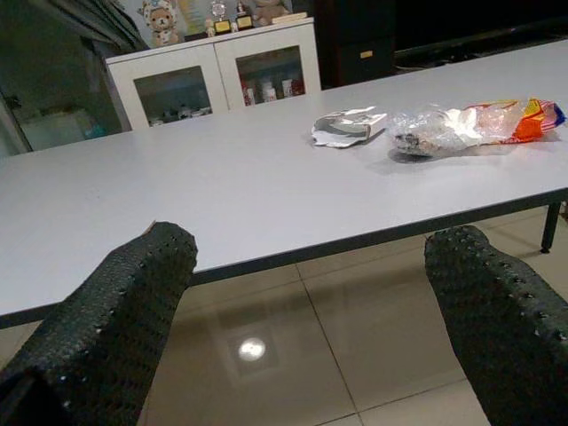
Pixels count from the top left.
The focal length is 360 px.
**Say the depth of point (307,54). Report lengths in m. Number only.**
1.352

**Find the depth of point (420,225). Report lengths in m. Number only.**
0.356

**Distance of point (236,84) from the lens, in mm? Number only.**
1349

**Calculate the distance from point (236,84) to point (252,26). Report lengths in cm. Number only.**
37.1

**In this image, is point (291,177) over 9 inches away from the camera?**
Yes.

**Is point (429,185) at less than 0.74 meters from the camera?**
Yes.

